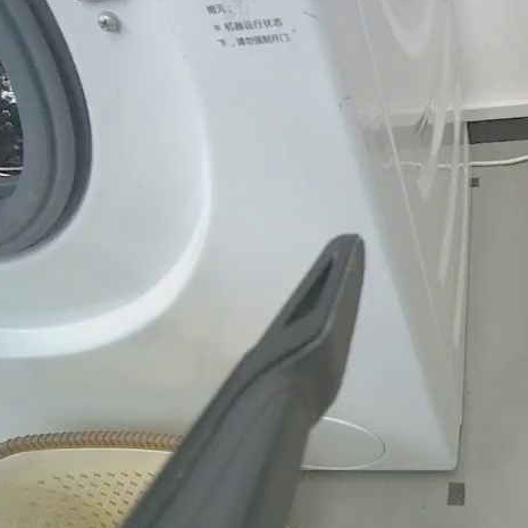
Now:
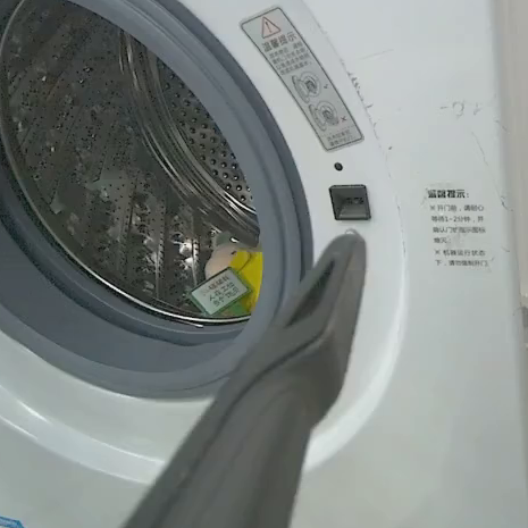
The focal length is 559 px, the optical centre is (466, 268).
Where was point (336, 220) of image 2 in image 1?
[80, 1]
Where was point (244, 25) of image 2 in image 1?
out of view
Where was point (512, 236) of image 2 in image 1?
out of view
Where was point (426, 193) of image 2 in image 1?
out of view
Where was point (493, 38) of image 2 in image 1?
out of view
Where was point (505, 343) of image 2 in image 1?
[335, 145]
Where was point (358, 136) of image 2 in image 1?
out of view
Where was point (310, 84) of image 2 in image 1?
out of view
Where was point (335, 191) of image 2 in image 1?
out of view
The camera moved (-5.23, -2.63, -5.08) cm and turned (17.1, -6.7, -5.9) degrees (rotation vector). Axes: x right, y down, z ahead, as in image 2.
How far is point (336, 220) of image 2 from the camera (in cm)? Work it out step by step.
In image 1: (80, 1)
Lens distortion: too large to triangulate
Depth by eye ≈ 34.4 cm
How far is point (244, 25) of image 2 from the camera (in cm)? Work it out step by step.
In image 1: out of view, so can't triangulate
Depth by eye ≈ 30.2 cm
